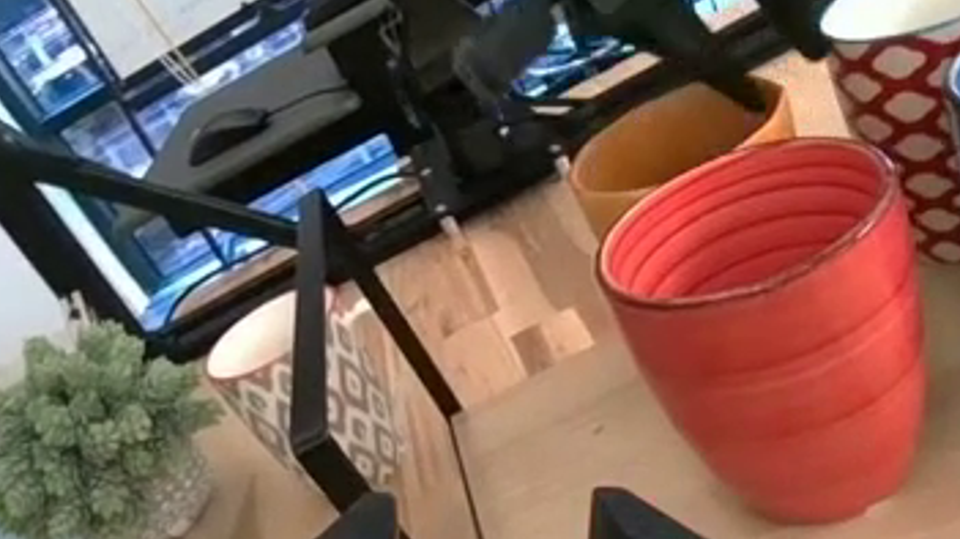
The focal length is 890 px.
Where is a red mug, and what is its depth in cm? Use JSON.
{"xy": [767, 305], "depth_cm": 23.5}
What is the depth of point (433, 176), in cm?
82.1
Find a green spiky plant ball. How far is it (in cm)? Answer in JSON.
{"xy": [99, 417], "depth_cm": 51.2}
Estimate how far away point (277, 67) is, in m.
1.381
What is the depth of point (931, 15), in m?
0.332
